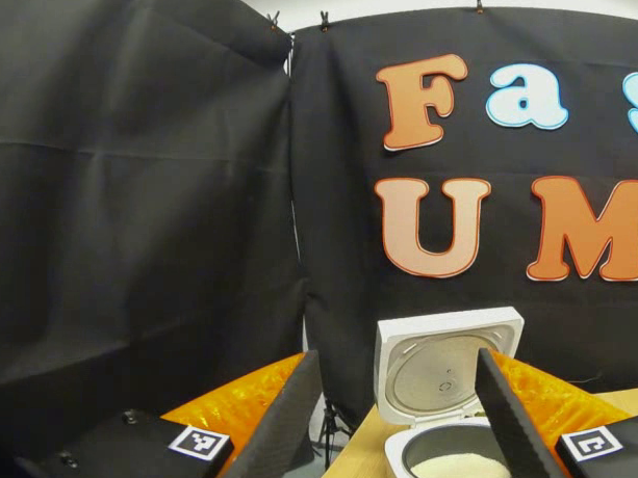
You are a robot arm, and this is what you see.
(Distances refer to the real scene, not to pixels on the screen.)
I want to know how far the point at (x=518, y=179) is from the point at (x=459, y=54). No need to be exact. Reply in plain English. roughly 453 millimeters
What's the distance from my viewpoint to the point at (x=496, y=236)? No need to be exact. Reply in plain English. Looks like 743 millimeters.
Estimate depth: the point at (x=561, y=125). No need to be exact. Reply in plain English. Depth: 640 millimeters.
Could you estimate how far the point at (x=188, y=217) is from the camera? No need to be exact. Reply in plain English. I'd estimate 675 millimeters.
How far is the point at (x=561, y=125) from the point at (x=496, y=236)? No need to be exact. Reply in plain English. Somewhere around 387 millimeters.
